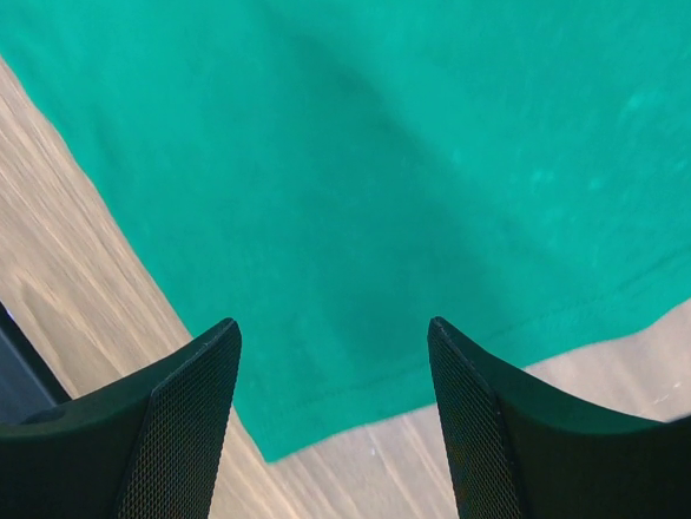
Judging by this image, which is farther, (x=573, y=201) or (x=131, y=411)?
(x=573, y=201)

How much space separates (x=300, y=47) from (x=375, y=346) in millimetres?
127

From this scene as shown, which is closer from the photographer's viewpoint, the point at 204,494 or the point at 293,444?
the point at 204,494

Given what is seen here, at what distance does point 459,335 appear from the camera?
0.125 meters

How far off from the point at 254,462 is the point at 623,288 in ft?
0.620

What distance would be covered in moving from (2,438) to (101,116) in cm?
17.7

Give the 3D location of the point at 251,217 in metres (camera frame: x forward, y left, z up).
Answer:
(0.198, 0.040, 0.018)

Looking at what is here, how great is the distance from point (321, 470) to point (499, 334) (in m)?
0.110

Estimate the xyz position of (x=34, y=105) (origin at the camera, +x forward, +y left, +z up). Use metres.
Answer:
(0.200, 0.134, 0.066)

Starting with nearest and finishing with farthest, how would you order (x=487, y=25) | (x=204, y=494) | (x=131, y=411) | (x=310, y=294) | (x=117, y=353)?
(x=131, y=411), (x=204, y=494), (x=487, y=25), (x=310, y=294), (x=117, y=353)

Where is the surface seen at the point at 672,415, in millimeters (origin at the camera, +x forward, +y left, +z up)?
(201, -146, -70)

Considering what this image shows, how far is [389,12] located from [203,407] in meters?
0.151

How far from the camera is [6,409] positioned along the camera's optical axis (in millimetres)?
239

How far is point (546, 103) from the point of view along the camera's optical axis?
0.175 meters

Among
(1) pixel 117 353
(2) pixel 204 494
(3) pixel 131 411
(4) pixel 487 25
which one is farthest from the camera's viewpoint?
(1) pixel 117 353

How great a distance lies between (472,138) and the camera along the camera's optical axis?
18.1 centimetres

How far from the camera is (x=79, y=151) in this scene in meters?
0.200

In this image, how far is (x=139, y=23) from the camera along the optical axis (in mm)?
184

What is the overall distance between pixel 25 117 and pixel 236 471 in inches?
7.55

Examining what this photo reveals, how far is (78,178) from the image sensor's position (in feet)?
0.673

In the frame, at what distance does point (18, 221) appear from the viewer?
8.40 inches

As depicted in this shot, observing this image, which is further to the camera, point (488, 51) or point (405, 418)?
point (405, 418)

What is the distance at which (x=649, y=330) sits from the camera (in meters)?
0.193
